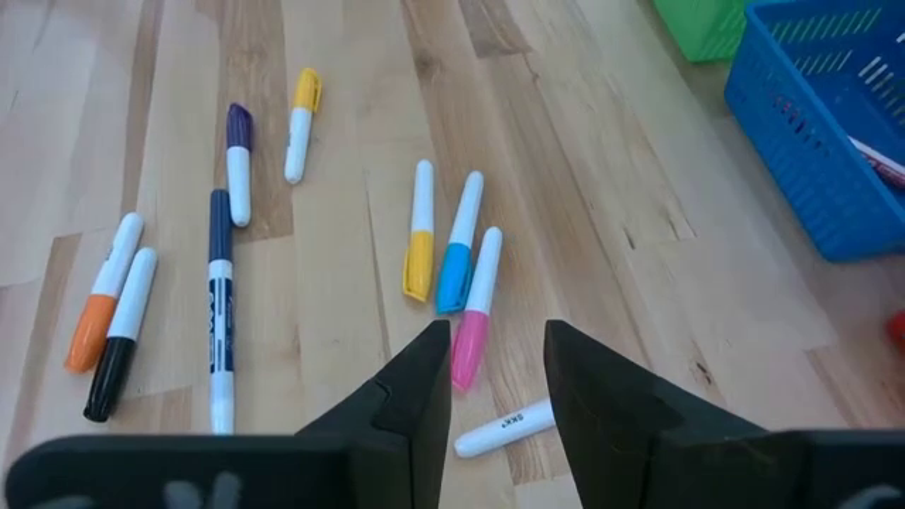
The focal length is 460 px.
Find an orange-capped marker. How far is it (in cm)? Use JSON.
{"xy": [89, 337], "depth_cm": 21.9}
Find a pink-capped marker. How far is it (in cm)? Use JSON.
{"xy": [475, 318], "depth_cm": 22.0}
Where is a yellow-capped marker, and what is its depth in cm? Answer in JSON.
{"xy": [306, 103], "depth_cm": 28.7}
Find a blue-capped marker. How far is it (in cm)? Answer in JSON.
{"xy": [454, 284], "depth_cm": 22.9}
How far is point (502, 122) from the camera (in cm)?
29.1
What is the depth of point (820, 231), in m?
0.240
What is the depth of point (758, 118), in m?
0.268
